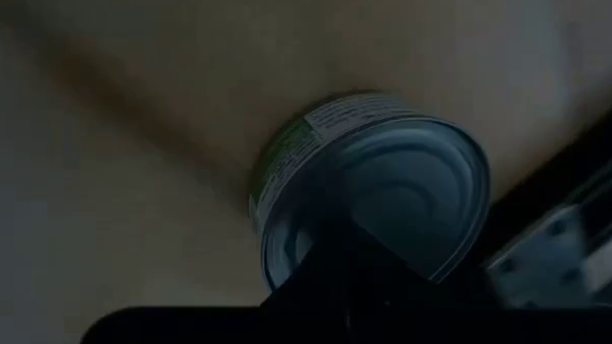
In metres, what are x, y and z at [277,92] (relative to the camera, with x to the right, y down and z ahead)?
(-0.009, -0.026, 0.109)

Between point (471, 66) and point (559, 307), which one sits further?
point (559, 307)

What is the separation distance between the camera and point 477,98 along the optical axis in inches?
5.25

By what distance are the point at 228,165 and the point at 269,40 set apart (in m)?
0.044

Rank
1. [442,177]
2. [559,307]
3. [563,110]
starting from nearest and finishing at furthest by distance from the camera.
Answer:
[442,177], [563,110], [559,307]

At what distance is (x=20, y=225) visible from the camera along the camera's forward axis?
106 millimetres

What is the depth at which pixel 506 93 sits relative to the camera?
13.6cm

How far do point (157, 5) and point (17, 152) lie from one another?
59 mm

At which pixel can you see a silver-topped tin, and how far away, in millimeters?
(380, 194), 113 millimeters

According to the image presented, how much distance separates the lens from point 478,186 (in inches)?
4.89

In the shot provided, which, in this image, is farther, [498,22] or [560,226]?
[560,226]

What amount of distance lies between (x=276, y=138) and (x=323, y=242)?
46 mm

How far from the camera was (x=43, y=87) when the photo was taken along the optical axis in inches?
3.57

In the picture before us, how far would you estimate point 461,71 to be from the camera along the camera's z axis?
12.5 cm

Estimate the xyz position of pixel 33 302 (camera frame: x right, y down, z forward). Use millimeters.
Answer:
(-99, 47, 120)

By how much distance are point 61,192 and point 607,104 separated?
23.2cm

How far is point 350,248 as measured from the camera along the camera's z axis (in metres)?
0.081

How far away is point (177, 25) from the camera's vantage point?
9.3 centimetres
